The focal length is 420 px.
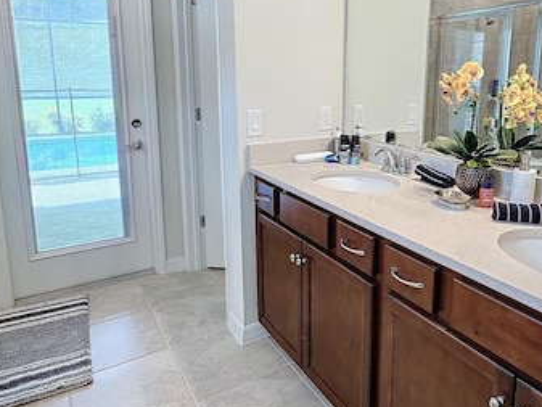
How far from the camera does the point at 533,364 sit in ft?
2.95

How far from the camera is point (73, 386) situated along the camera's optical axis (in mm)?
2108

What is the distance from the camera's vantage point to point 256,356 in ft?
7.27

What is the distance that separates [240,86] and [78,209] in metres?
1.52

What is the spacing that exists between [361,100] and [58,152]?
6.02ft

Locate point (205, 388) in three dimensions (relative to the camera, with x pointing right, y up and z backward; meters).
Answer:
(-0.27, -0.79, -2.03)

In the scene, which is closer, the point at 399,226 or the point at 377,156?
the point at 399,226

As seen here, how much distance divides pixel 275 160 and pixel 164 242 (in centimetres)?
129

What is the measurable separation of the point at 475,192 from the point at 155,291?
2.10 meters

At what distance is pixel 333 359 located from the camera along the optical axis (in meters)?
1.68

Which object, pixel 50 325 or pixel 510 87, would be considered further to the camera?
pixel 50 325

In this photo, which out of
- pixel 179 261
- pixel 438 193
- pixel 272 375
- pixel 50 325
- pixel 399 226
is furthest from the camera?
pixel 179 261

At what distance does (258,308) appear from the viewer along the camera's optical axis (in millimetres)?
2273

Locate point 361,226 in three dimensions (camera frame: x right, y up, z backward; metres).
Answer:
(0.30, -0.07, -1.37)

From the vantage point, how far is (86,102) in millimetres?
2670

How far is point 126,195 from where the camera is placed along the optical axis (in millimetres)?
2935

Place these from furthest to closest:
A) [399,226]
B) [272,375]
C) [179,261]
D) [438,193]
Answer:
[179,261] > [272,375] > [438,193] > [399,226]

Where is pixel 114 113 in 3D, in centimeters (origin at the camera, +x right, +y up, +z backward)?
(-96, 59, -275)

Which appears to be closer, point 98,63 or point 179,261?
point 98,63

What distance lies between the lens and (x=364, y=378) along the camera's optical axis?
1.51 meters

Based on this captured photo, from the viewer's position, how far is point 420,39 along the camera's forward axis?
1807mm

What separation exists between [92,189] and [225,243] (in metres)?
1.05

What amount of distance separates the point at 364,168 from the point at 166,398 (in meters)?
1.33
